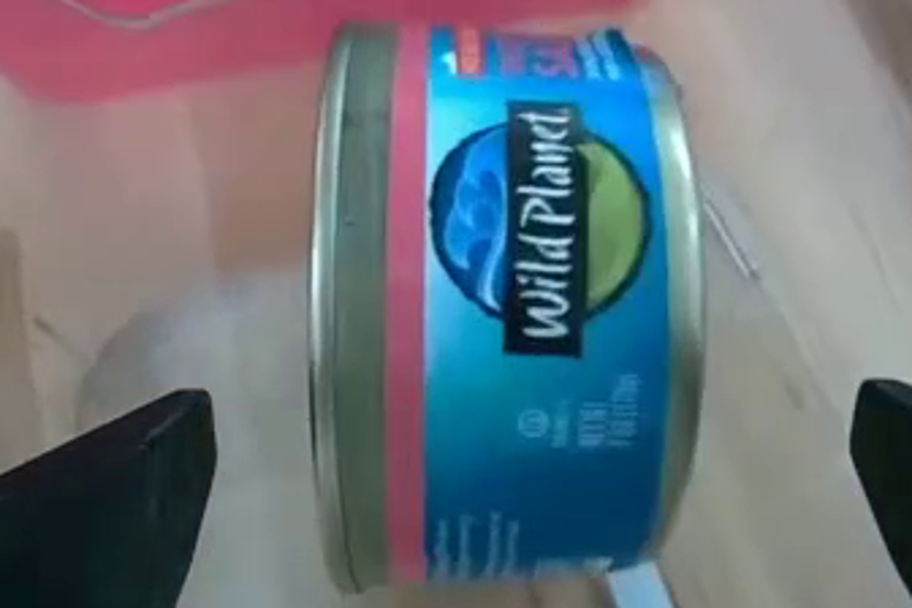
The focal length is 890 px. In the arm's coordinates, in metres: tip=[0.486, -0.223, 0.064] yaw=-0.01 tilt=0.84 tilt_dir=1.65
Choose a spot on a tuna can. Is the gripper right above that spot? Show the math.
Tuna can: pixel (503, 305)
Going straight down, the gripper lands at: (555, 432)
Offset right in the image: about -0.005 m
Offset up in the image: about 0.011 m
Image right, in the arm's axes = (cos(yaw), sin(yaw)) = (cos(-0.01), sin(-0.01)) = (1.000, -0.010)
Image up, in the arm's axes = (-sin(yaw), cos(yaw)) = (0.010, 1.000)
Move = offset right * image right + offset up * image up = -0.005 * (1.000, -0.010) + 0.011 * (0.010, 1.000) = (-0.005, 0.011) m
New position = tip + move = (0.486, -0.223) + (-0.005, 0.011) = (0.481, -0.212) m
Length of the move = sqrt((-0.005)^2 + 0.011^2) = 0.012 m
Lined up (within 0.02 m)? 0.012 < 0.02, so yes
